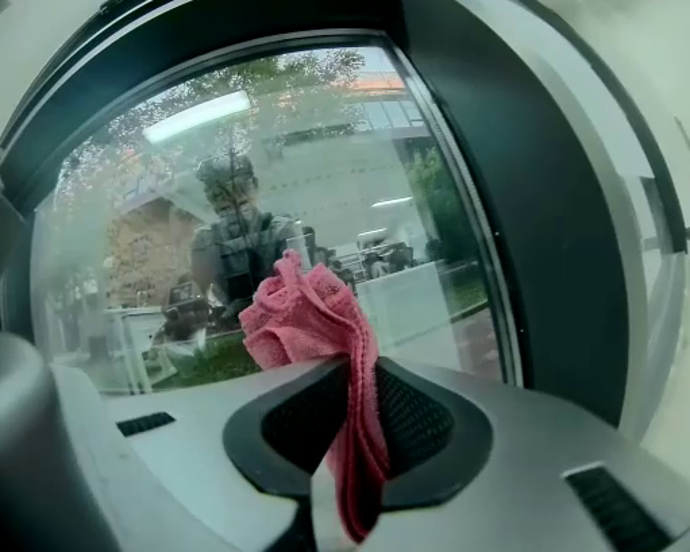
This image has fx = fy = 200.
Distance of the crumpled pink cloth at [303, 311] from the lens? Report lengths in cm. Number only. 11.4
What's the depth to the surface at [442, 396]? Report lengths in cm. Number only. 6.2
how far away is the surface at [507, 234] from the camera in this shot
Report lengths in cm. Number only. 13.3
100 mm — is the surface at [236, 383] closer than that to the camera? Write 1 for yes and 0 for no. 1
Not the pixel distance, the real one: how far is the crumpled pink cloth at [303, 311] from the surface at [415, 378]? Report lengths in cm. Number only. 6.7
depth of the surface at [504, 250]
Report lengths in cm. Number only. 14.0
